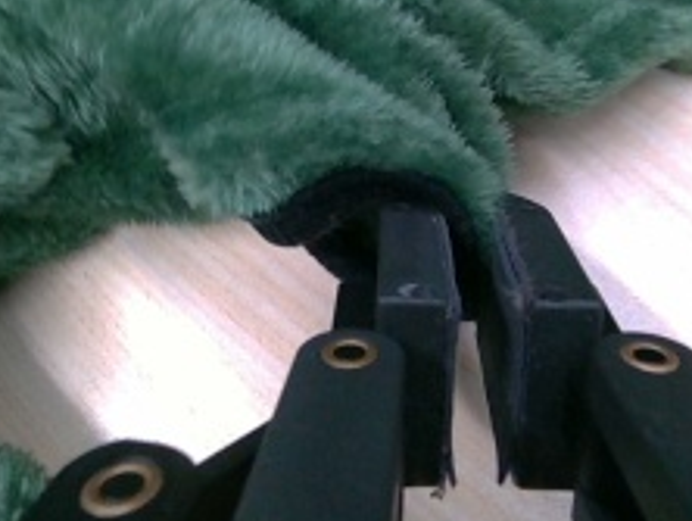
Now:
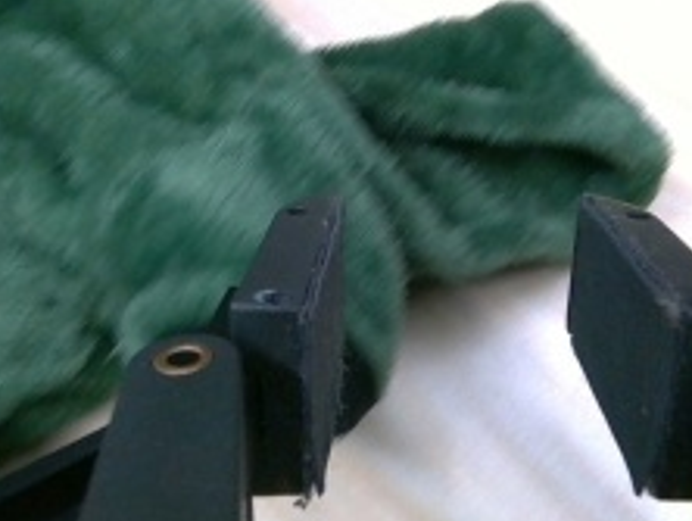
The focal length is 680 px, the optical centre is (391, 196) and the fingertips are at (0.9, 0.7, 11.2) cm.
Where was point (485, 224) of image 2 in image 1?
[596, 30]
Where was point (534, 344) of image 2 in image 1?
[657, 174]
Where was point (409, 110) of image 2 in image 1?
out of view
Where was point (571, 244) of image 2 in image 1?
out of view
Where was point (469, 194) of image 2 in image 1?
out of view
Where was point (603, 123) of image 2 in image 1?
out of view
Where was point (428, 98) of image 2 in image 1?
out of view
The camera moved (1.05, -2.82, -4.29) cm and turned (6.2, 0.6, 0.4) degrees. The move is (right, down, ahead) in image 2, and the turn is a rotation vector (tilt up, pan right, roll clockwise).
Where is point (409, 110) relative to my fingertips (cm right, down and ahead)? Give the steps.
In image 1: out of view, so can't triangulate
Depth ≈ 17.5 cm
Right of the camera = (x − centre x) × depth / focal length = (409 − 391) × 17.5 / 680 = 0.5 cm
Down from the camera = (y − centre y) × depth / focal length = (110 − 196) × 17.5 / 680 = -2.2 cm
From the fingertips = (right, down, depth) − fingertips = (0.5, -2.2, 17.5) − (0.9, 0.7, 11.2) = (-0.4, -2.9, 6.3) cm
Between the fingers? no
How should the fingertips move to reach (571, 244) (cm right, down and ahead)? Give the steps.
In image 1: out of view, so can't triangulate
Depth ≈ 18.1 cm
Right of the camera = (x − centre x) × depth / focal length = (571 − 391) × 18.1 / 680 = 4.8 cm
Down from the camera = (y − centre y) × depth / focal length = (244 − 196) × 18.1 / 680 = 1.3 cm
From the fingertips = (right, down, depth) − fingertips = (4.8, 1.3, 18.1) − (0.9, 0.7, 11.2) = (3.9, 0.6, 6.9) cm
Between the fingers? no
